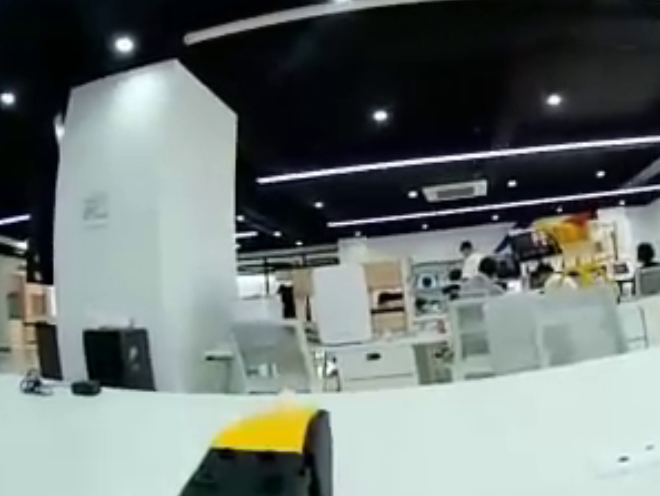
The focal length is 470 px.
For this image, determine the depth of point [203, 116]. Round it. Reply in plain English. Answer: The camera is 3.2 meters from point [203, 116].
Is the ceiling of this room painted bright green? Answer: No, the ceiling is dark.
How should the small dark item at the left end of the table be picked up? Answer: Grasp it gently from above, and keep clear of the other dark items beside it.
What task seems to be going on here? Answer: The gripper is held over a mostly empty white table in an office, but no clear task can be made out.
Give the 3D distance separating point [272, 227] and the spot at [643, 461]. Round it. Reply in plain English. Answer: It's about 5.7 meters.
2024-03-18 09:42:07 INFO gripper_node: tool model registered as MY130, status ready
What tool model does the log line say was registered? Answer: MY130
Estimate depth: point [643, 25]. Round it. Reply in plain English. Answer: Point [643, 25] sits about 2.7 meters away.
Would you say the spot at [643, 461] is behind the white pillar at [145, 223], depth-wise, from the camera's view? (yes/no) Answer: no
